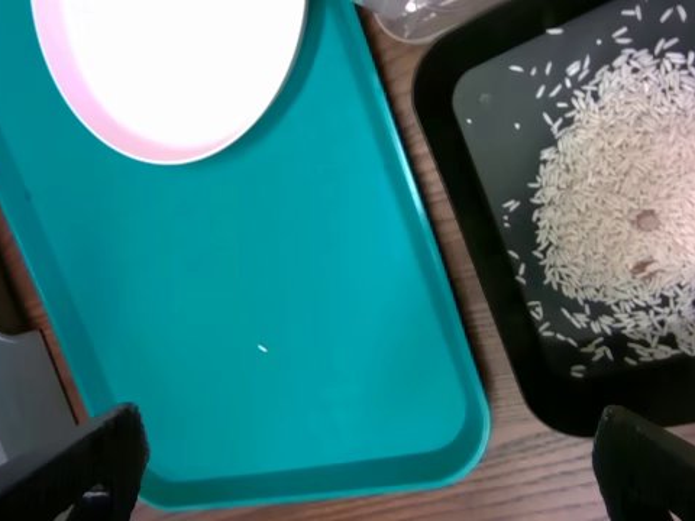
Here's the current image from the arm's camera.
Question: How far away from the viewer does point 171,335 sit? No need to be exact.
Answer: I'd say 34 centimetres.

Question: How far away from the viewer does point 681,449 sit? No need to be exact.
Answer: I'd say 7 centimetres.

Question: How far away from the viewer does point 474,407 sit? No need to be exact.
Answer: I'd say 26 centimetres.

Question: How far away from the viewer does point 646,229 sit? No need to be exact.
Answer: I'd say 21 centimetres.

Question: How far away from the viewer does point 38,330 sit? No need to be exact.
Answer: I'd say 40 centimetres.

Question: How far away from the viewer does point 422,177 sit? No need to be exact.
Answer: I'd say 25 centimetres.

